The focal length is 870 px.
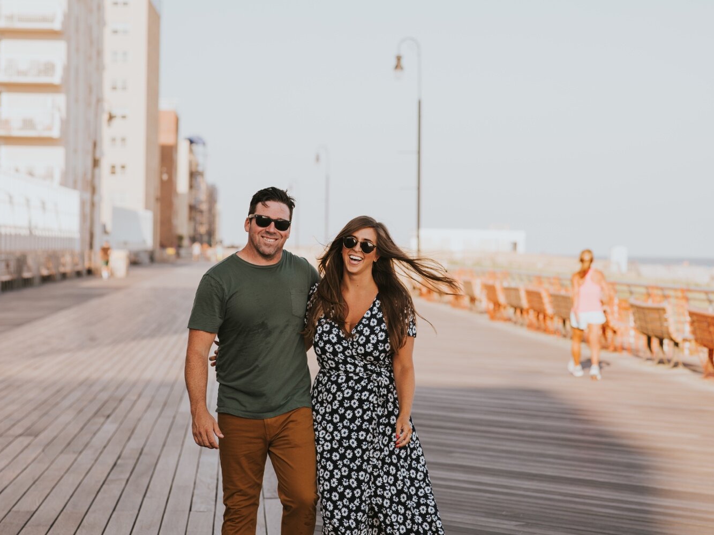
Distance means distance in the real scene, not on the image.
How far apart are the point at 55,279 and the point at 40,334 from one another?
21.5 m

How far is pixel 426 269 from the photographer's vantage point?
4.22 m

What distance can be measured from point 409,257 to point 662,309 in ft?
27.9

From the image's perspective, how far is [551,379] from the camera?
10.8 metres

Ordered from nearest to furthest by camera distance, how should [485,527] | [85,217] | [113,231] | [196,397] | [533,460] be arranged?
[196,397] < [485,527] < [533,460] < [85,217] < [113,231]

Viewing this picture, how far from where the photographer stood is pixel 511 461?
20.7 ft

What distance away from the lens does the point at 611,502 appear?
537 cm

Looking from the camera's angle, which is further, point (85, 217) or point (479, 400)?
point (85, 217)

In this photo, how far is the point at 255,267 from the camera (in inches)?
139

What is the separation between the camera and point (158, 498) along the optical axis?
17.3ft

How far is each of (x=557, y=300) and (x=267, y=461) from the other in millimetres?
9226

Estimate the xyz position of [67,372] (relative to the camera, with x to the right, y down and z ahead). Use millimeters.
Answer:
(-3532, 1286, 10627)

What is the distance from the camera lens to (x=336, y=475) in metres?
3.51

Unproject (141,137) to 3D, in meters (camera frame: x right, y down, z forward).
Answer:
(-19.24, -11.58, 77.51)

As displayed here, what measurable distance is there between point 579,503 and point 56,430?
14.1 feet

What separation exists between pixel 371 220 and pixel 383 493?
1.14 meters

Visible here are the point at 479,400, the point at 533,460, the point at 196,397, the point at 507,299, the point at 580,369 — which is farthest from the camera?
the point at 507,299

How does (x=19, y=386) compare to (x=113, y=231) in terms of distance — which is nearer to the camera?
(x=19, y=386)

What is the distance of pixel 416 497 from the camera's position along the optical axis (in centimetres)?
355

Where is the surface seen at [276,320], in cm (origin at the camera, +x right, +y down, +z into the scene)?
(-33, 21, 352)

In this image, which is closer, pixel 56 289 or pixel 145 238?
pixel 56 289

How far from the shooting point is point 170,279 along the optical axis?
3875 centimetres

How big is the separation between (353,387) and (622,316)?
12755 millimetres
